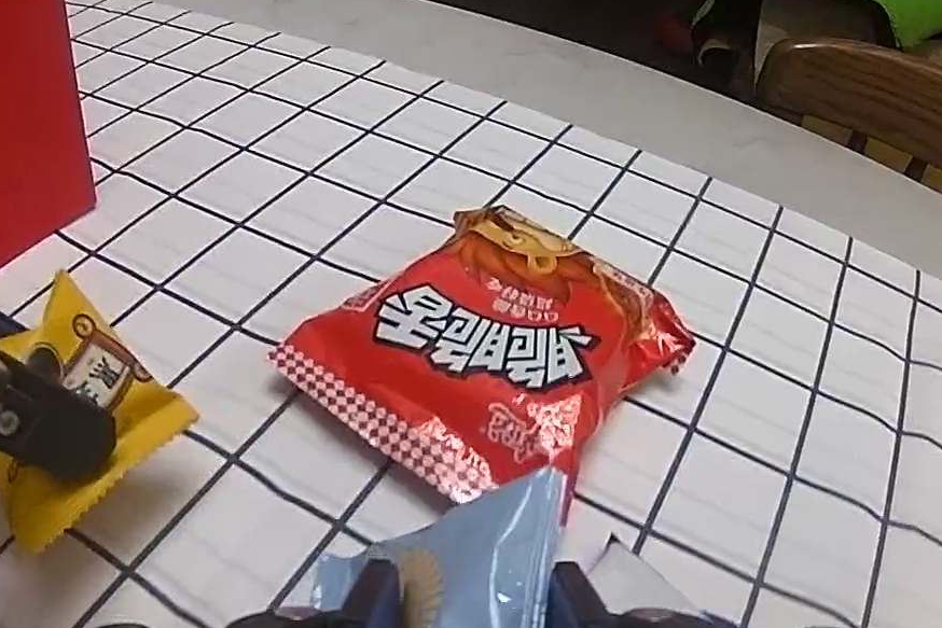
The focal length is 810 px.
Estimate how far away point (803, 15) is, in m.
1.473
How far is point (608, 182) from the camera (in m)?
0.363
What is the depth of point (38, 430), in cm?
14.2
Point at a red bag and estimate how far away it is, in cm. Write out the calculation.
Location: (481, 366)
Endpoints: (402, 271), (588, 438)
Size in pixels = √((588 - 402)² + (438 - 271)²) = 250 px
True size ≈ 7.7 cm
Distance = focal length · true size / size in pixels = 810 · 7.7 / 250 = 24.9 cm
